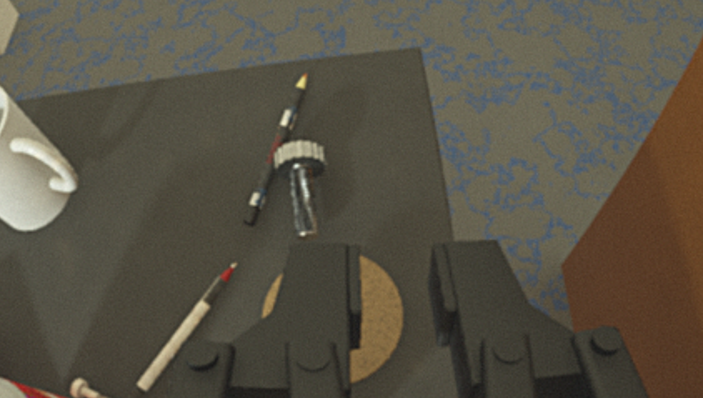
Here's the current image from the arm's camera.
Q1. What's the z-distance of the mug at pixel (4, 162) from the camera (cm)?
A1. 36.3 centimeters

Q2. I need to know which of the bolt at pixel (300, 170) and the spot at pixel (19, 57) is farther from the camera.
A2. the spot at pixel (19, 57)

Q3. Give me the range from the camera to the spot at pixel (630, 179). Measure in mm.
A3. 748 millimeters

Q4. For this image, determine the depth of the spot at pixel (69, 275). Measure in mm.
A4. 413 millimeters

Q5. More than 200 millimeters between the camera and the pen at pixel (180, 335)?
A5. yep

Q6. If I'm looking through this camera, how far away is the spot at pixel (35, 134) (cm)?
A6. 40.1 centimeters

